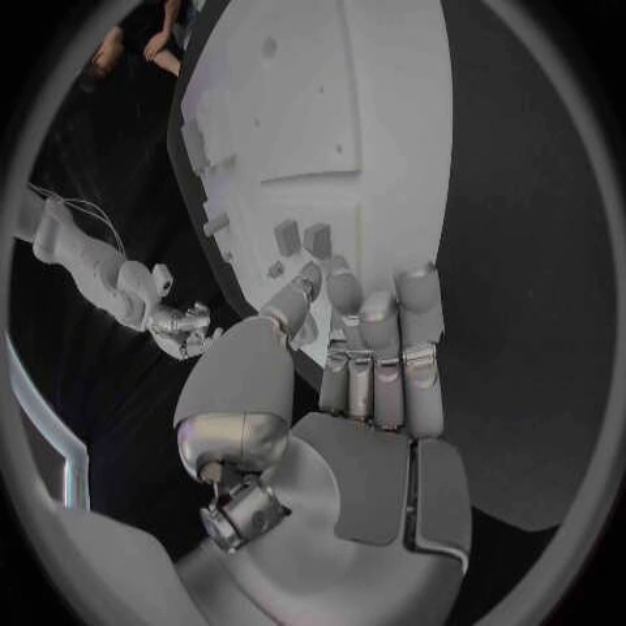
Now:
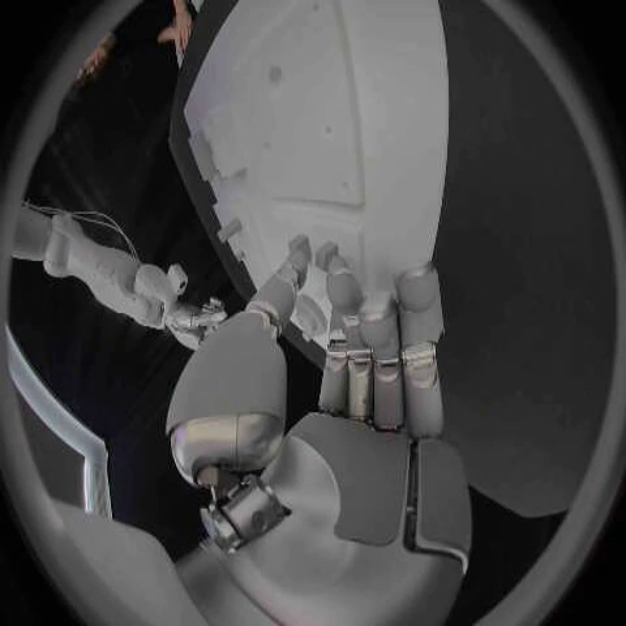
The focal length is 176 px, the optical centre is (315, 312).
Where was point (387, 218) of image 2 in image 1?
[386, 187]
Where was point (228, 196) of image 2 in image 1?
[218, 189]
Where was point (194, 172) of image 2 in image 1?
[186, 166]
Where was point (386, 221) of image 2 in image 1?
[385, 190]
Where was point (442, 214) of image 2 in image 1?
[449, 176]
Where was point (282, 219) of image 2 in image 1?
[269, 205]
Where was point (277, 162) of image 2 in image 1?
[266, 139]
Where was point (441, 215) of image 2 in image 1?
[448, 178]
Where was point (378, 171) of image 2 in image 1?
[375, 133]
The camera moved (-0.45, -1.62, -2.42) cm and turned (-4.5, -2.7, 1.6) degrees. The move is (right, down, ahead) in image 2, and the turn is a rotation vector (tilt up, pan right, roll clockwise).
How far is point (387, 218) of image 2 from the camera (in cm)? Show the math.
Same point in image 1: (386, 187)
Lens distortion: too large to triangulate
Depth by eye ≈ 10.6 cm
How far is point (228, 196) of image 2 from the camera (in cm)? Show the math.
Same point in image 1: (218, 189)
Lens distortion: too large to triangulate
Depth by eye ≈ 25.5 cm
